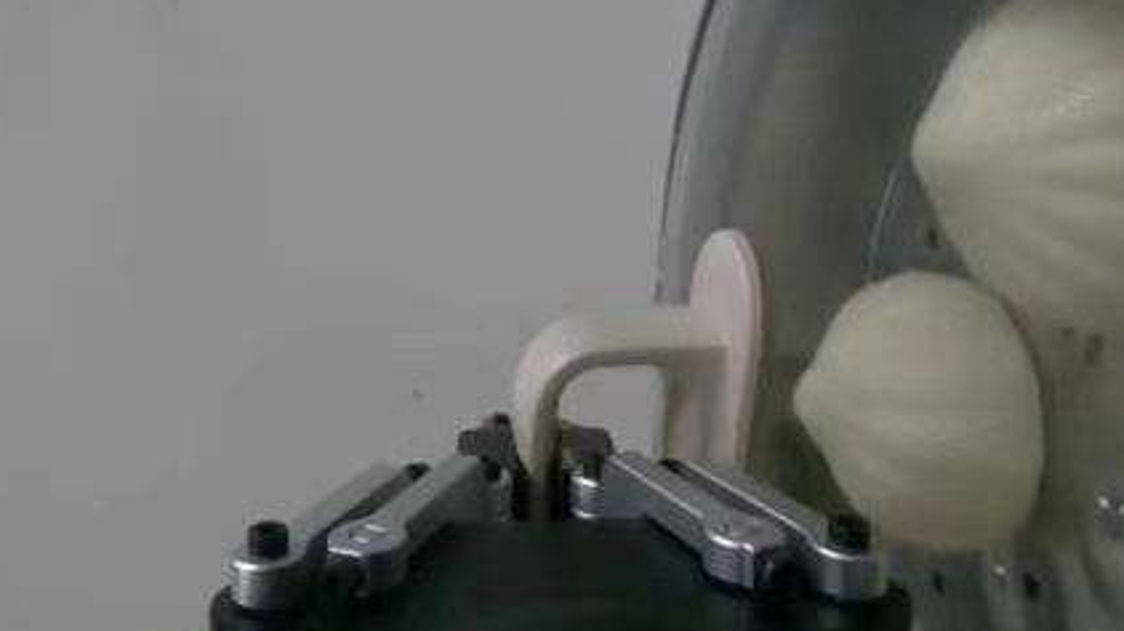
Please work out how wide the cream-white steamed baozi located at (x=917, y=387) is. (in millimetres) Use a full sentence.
From the image, the width of the cream-white steamed baozi located at (x=917, y=387) is estimated at 60mm.
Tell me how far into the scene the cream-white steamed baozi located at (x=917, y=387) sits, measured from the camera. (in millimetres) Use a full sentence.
Along the camera's viewing axis, the cream-white steamed baozi located at (x=917, y=387) is 233mm out.
